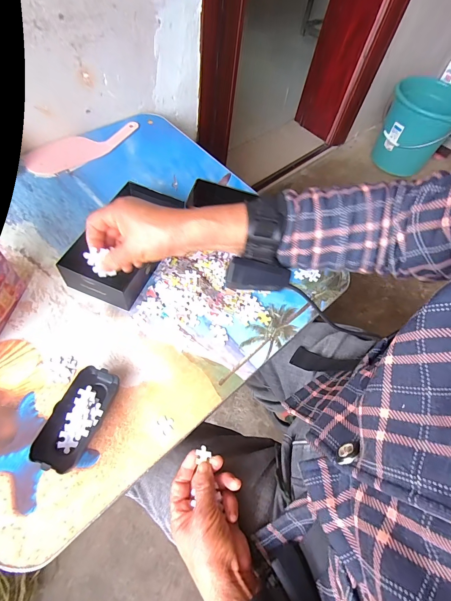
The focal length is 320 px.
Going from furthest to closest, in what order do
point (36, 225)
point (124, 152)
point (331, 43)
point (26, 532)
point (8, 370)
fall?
1. point (331, 43)
2. point (124, 152)
3. point (36, 225)
4. point (8, 370)
5. point (26, 532)

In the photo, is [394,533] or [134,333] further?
[134,333]

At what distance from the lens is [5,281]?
1.306 feet

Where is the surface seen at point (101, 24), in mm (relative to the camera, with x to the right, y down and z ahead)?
(-206, -458, 523)

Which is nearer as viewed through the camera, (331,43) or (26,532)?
(26,532)

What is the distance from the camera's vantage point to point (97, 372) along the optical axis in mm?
381

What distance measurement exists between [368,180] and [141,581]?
5.381 feet

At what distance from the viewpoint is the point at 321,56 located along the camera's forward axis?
1299 mm

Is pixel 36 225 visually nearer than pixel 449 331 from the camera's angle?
No

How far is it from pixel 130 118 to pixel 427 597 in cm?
79.8

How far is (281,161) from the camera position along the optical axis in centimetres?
154.9

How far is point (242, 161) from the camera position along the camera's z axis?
147.7 cm

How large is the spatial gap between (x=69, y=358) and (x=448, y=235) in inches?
16.84

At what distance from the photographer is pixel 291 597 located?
30.4 cm

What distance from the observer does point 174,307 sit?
1.486 ft

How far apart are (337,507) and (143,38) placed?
0.779 metres

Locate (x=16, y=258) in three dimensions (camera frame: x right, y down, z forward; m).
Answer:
(-0.308, -0.061, 0.465)

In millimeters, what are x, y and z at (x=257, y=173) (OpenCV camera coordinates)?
(155, -609, 1515)

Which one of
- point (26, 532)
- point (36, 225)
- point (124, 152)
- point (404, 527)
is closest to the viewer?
point (404, 527)

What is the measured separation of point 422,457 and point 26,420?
15.35 inches

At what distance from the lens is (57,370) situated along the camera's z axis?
39.2 cm

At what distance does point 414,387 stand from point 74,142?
68.1 cm

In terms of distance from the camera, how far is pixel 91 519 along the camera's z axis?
1.063 feet
